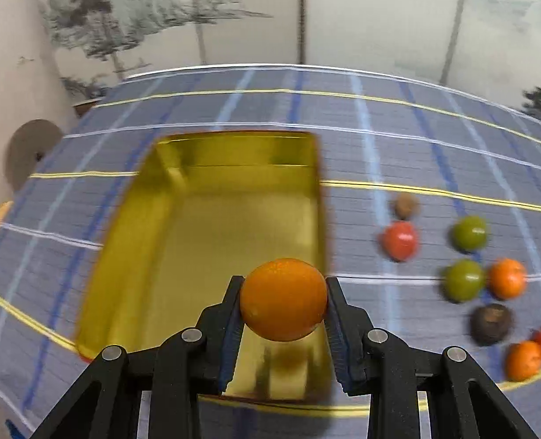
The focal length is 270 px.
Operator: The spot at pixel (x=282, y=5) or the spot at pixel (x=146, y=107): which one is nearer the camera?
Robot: The spot at pixel (x=146, y=107).
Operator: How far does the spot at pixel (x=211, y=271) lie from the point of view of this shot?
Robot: Approximately 22.6 centimeters.
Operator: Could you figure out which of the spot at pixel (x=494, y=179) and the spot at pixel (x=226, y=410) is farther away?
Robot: The spot at pixel (x=494, y=179).
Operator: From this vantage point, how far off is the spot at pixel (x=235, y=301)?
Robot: Approximately 10.0 centimeters.
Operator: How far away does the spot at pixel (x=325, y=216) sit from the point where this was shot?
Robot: Approximately 19.6 centimeters.
